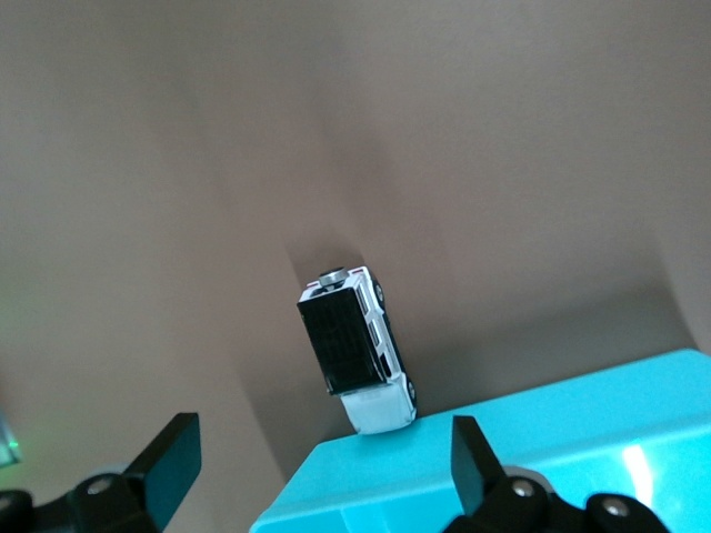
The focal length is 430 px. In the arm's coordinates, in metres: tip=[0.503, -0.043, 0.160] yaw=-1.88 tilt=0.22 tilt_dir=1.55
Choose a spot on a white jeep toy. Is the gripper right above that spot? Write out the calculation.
White jeep toy: at (358, 350)
Spot straight below the gripper: (379, 326)
Offset right in the image ~ -0.012 m
Offset up in the image ~ -0.012 m
Image right, in the arm's axes = (cos(yaw), sin(yaw)) = (cos(-1.88), sin(-1.88)) = (-0.304, -0.953)
Image up, in the arm's axes = (-sin(yaw), cos(yaw)) = (0.953, -0.304)
Move = offset right * image right + offset up * image up = -0.012 * (-0.304, -0.953) + (-0.012) * (0.953, -0.304) = (-0.008, 0.015) m
Target = tip + move = (0.503, -0.043) + (-0.008, 0.015) = (0.495, -0.028) m
Distance to move = sqrt((-0.008)**2 + 0.015**2) = 0.017 m
Lined up (within 0.02 m)? 0.017 < 0.02, so yes
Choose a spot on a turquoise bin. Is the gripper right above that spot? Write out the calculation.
Turquoise bin: at (556, 431)
Spot straight below the gripper: (379, 326)
Offset right in the image ~ 0.104 m
Offset up in the image ~ -0.043 m
Image right, in the arm's axes = (cos(yaw), sin(yaw)) = (cos(-1.88), sin(-1.88)) = (-0.304, -0.953)
Image up, in the arm's axes = (-sin(yaw), cos(yaw)) = (0.953, -0.304)
Move = offset right * image right + offset up * image up = 0.104 * (-0.304, -0.953) + (-0.043) * (0.953, -0.304) = (-0.073, -0.086) m
Target = tip + move = (0.503, -0.043) + (-0.073, -0.086) = (0.430, -0.129) m
Distance to move = sqrt((-0.073)**2 + (-0.086)**2) = 0.113 m
Lined up (within 0.02 m)? 0.113 >= 0.02, so no
